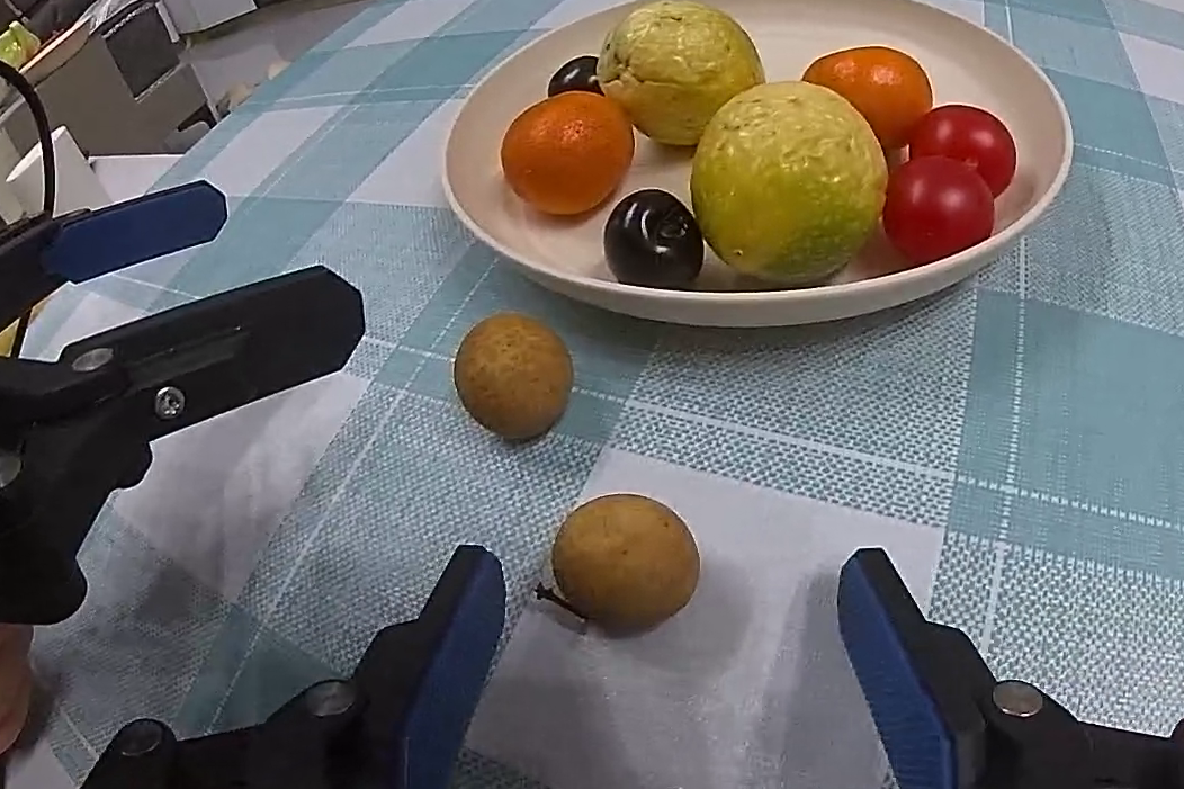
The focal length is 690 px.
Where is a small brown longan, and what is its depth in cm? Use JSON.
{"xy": [513, 365], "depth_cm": 14.4}
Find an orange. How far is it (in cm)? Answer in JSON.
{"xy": [570, 146], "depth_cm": 18.0}
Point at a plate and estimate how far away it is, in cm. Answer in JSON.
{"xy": [795, 25], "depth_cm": 25.5}
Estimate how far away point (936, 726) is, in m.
0.07
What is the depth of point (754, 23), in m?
0.26
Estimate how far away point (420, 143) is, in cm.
26.4
